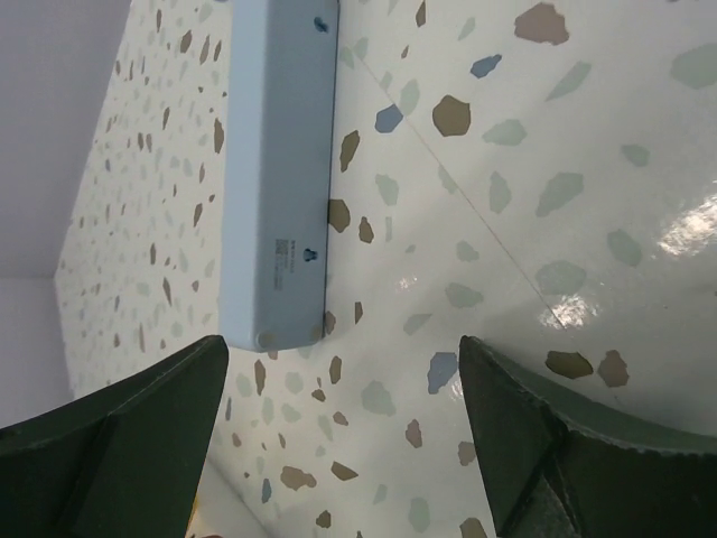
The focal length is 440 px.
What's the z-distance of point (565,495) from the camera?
0.073 m
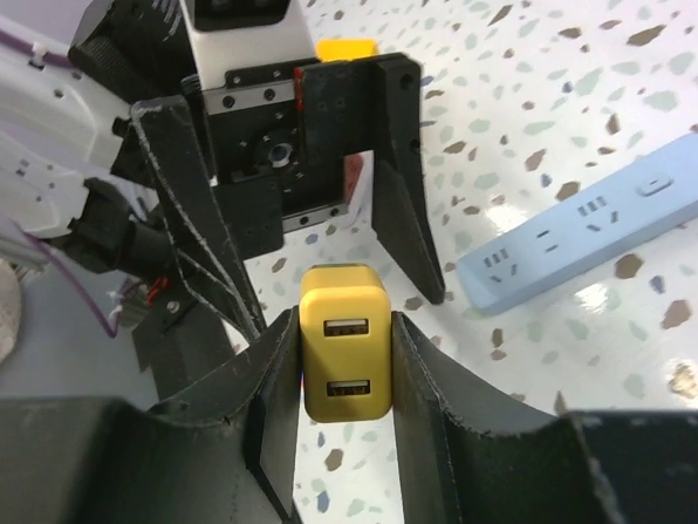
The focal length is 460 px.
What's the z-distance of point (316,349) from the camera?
0.128 m
